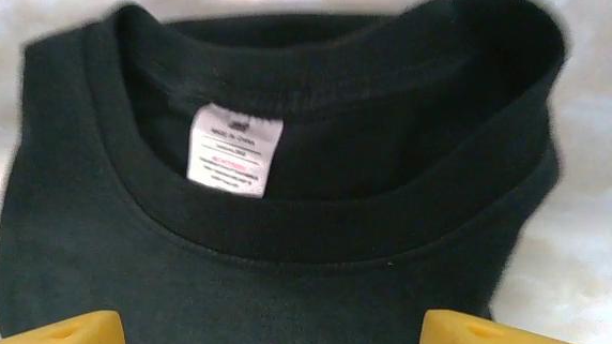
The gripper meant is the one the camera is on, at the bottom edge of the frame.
Quick sanity check: is the t-shirt located at <271, 187> closer than 100 mm to the end effector tips?

yes

Quick sanity check: is the tag located at <242, 173> closer than 120 mm to the end effector tips?

yes

